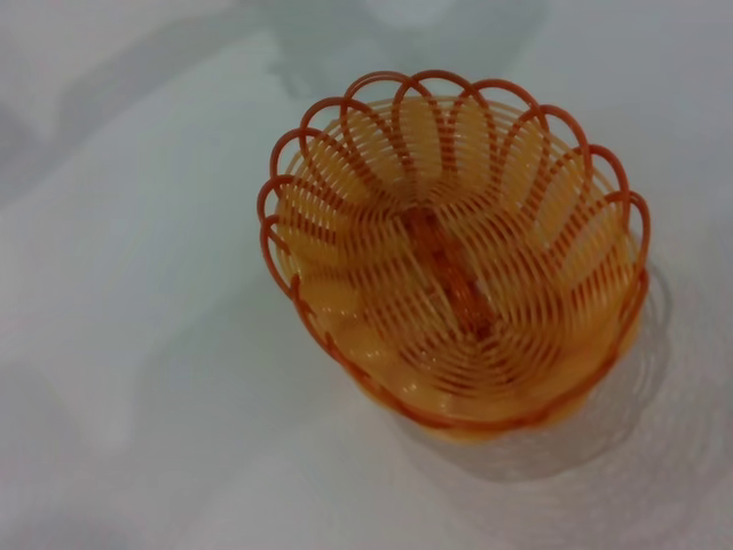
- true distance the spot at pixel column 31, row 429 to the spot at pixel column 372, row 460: 14.7 cm.
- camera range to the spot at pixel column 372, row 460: 26.3 cm.
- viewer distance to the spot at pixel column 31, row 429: 29.4 cm.
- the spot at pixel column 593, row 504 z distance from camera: 24.1 cm.
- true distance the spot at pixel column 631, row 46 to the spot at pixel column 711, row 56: 4.2 cm.
